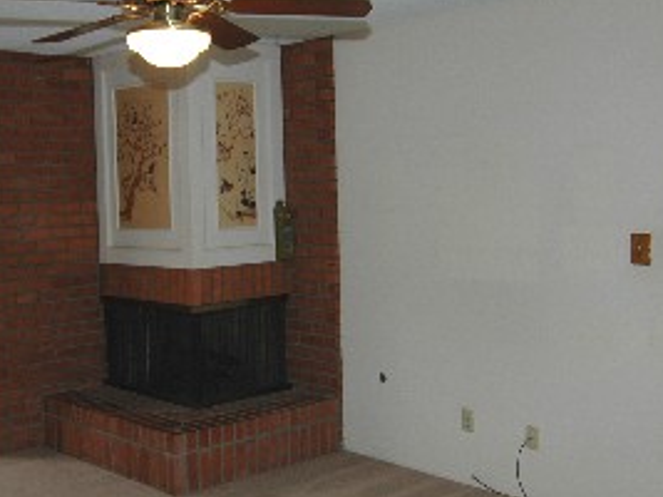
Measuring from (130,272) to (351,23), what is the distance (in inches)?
76.9

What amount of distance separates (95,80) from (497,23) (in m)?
2.52

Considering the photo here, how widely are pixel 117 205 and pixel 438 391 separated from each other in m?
2.20

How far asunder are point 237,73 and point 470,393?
2195 millimetres

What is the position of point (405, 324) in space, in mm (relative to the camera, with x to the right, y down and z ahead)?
(385, 405, 5072)

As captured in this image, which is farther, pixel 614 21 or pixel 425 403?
pixel 425 403

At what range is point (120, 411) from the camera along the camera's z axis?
16.8 feet

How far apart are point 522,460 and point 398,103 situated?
6.31 ft

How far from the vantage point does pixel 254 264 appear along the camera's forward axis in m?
5.36

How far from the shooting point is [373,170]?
16.9 ft

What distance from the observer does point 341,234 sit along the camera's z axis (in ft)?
17.6

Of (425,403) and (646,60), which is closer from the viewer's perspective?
(646,60)

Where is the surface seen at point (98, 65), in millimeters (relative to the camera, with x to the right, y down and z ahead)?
(-1448, -1128, 5559)

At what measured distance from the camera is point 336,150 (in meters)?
5.34

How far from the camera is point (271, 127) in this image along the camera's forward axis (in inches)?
217

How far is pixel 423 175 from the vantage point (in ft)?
16.1

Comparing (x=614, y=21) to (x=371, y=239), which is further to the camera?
(x=371, y=239)

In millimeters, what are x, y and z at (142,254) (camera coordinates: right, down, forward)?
(-1130, 35, 5400)

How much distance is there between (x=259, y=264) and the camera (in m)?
5.38

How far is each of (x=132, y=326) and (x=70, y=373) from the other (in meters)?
0.51

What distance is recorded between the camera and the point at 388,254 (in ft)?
16.8
